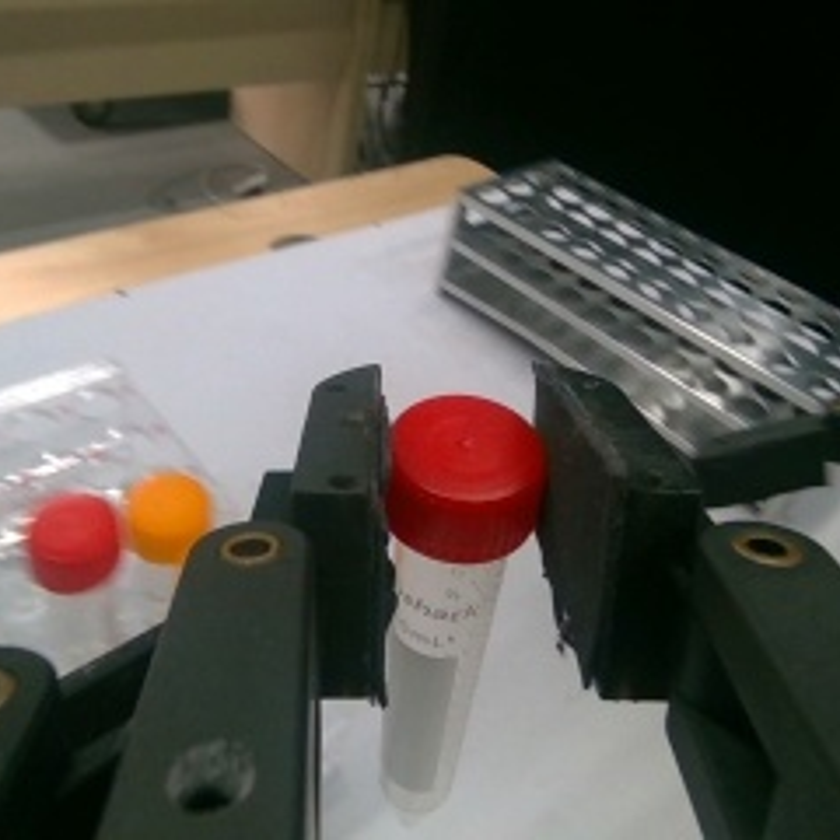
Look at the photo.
Q: Let's figure out how wide the orange cap seen at (x=166, y=502) is.
A: Approximately 0.019 meters.
Q: Please compute the straight-line distance between the orange cap seen at (x=166, y=502) and the red cap seen at (x=467, y=481).
A: Approximately 0.103 meters.
